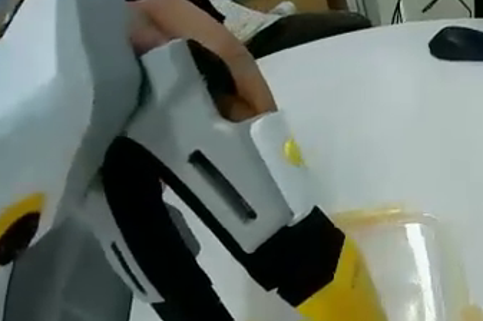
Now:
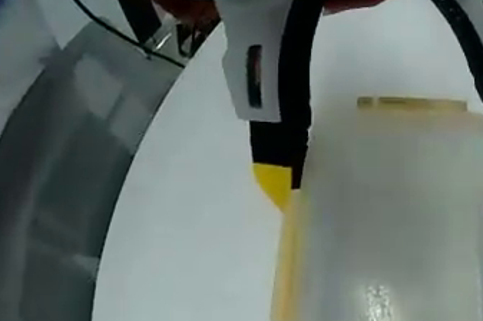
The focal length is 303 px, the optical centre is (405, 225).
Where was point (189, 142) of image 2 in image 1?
hidden
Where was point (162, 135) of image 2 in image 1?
hidden
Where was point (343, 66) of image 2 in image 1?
[307, 151]
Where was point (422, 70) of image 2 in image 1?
[382, 142]
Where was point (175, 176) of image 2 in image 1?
hidden
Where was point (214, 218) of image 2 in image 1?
hidden
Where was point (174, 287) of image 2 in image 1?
out of view
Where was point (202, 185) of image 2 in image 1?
hidden
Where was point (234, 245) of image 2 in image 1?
out of view
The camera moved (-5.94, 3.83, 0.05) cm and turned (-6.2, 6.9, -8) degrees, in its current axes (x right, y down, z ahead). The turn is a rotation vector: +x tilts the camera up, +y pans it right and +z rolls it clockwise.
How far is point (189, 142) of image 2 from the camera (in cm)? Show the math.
Match in image 1: hidden, so can't triangulate
Depth by eye ≈ 23.4 cm
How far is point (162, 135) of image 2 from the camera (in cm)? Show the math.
Match in image 1: hidden, so can't triangulate
Depth by eye ≈ 23.8 cm
